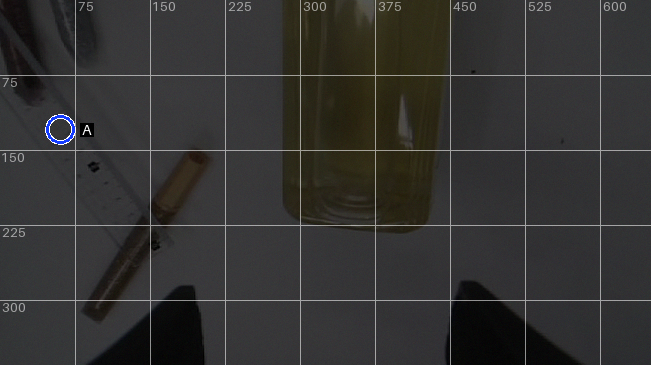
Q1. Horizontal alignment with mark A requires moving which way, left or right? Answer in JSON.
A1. {"answer": "left"}

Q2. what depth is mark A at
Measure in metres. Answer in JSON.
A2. {"answer_m": 0.268}

